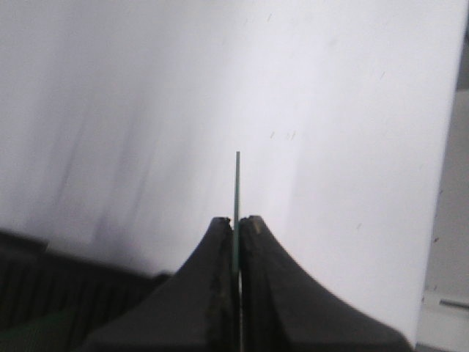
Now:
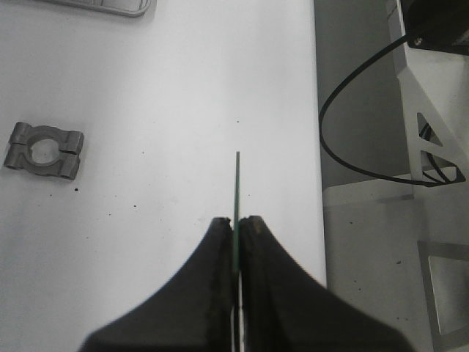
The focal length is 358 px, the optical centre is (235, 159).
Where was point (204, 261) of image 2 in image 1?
on the gripper
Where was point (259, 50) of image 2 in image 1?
out of view
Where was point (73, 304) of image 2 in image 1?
[208, 107]
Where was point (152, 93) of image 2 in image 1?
out of view
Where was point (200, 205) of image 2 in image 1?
[331, 36]
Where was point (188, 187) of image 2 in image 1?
[321, 16]
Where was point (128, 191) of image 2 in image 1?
[262, 13]
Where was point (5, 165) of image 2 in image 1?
out of view
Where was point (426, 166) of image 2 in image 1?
out of view
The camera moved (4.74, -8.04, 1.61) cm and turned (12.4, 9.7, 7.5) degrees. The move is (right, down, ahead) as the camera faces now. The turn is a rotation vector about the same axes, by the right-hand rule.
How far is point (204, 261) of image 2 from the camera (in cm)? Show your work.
In image 1: it moves with the camera, so can't triangulate
Depth: about 9.2 cm
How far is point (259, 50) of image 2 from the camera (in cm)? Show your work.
In image 1: out of view, so can't triangulate
Depth: about 38.4 cm
